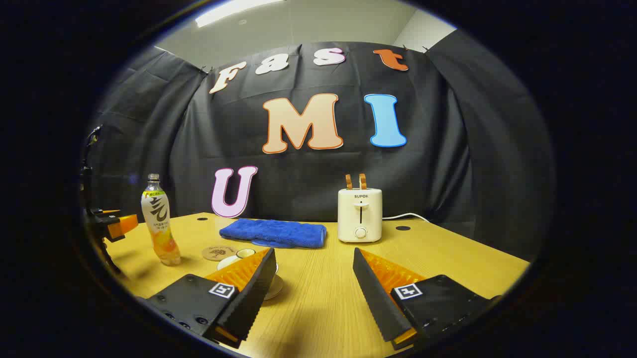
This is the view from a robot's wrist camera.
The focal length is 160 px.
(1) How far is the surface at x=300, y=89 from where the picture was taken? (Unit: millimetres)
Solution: 716
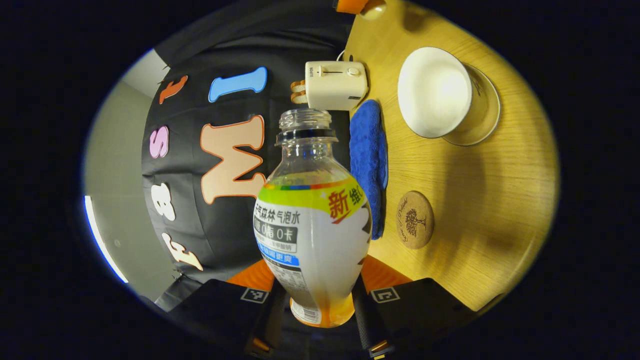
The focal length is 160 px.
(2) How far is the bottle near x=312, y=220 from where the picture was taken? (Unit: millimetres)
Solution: 69
